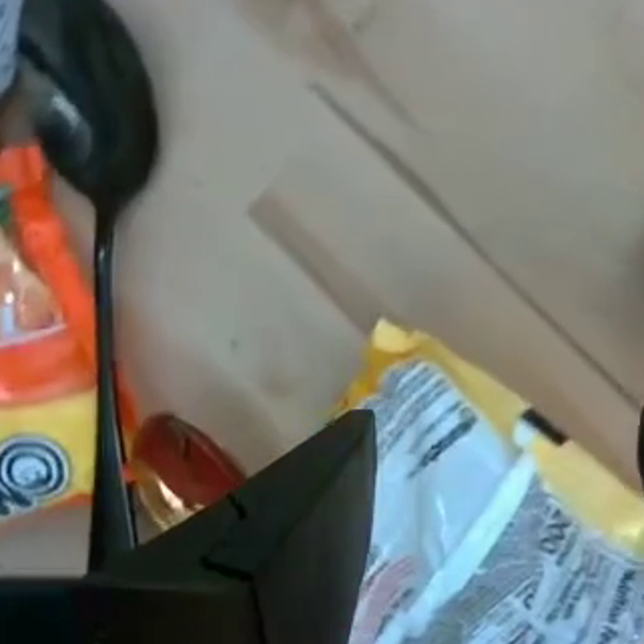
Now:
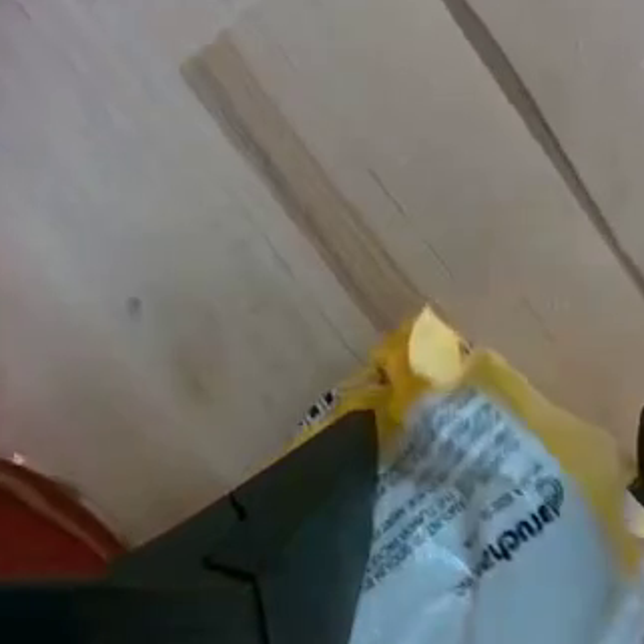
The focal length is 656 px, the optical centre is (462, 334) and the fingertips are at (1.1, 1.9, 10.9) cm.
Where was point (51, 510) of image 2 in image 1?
[203, 445]
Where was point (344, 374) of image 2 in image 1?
[350, 366]
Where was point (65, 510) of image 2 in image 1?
[209, 446]
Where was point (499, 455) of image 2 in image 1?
[434, 394]
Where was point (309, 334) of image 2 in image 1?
[328, 345]
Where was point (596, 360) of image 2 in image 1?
[492, 331]
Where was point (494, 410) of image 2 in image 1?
[431, 368]
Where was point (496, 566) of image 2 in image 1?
[430, 464]
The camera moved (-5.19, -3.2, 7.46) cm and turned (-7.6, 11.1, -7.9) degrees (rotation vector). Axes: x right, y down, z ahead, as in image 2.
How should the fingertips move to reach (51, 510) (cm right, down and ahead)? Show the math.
In image 1: (203, 445)
Lens distortion: small
Without the rotation = (203, 445) rotated by (7.6, -11.1, 7.9) degrees = (37, 315)
Disparity in y = 315 - 510 = -195 px
Pixels from centre = 315 - 334 = -19 px
Depth = (focal length * move down - pixels from centre * move ahead) / disparity = (656 * (-3.2) - (-19) * 7.46) / (-195) = (-2099.2 - (-141.74)) / (-195) = -1957.46 / (-195) = 10.0 cm
Right of the camera = (x - centre x) * depth / focal length = (51 - 462) * 10.0 / 656 = -6.3 cm
Down from the camera = (y - centre y) * depth / focal length = (510 - 334) * 10.0 / 656 = 2.7 cm
From the fingertips = (right, down, depth) - fingertips = (-6.3, 2.7, 10.0) - (1.1, 1.9, 10.9) = (-7.4, 0.8, -0.9) cm
Between the fingers? no
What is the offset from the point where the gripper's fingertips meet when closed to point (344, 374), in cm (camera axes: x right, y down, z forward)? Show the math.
In image 1: (350, 366)
Lens distortion: small
Without the rotation = (350, 366) rotated by (7.6, -11.1, 7.9) degrees = (215, 252)
Disparity in x = 215 - 344 = -129 px
Pixels from centre = 215 - 462 = -247 px
Depth = (focal length * move right - pixels from centre * move ahead) / disparity = (656 * (-5.19) - (-247) * 7.46) / (-129) = (-3404.64 - (-1842.62)) / (-129) = -1562.02 / (-129) = 12.1 cm
Right of the camera = (x - centre x) * depth / focal length = (344 - 462) * 12.1 / 656 = -2.2 cm
Down from the camera = (y - centre y) * depth / focal length = (374 - 334) * 12.1 / 656 = 0.7 cm
From the fingertips = (right, down, depth) - fingertips = (-2.2, 0.7, 12.1) - (1.1, 1.9, 10.9) = (-3.3, -1.2, 1.2) cm
Between the fingers? maybe
